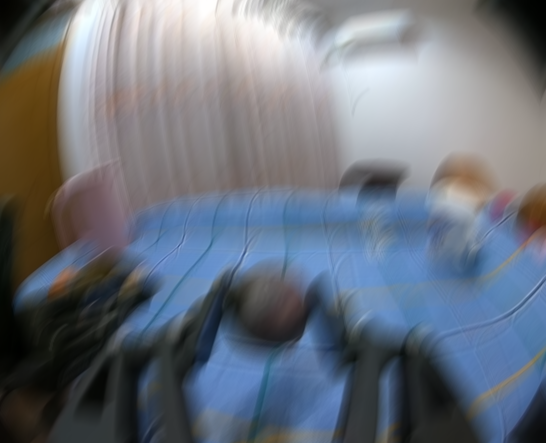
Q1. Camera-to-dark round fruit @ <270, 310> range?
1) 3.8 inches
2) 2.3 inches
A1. 1) 3.8 inches

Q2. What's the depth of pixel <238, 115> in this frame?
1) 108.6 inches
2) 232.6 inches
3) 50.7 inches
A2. 3) 50.7 inches

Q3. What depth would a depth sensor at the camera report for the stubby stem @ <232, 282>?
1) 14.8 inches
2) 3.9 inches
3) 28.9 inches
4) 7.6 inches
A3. 2) 3.9 inches

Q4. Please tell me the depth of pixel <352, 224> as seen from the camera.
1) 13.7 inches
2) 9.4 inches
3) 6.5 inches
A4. 1) 13.7 inches

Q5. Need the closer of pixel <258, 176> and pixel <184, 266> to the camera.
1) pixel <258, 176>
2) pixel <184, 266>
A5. 2) pixel <184, 266>

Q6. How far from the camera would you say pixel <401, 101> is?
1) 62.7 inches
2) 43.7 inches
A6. 1) 62.7 inches

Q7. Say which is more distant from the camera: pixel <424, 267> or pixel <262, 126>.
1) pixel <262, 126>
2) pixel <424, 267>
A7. 1) pixel <262, 126>

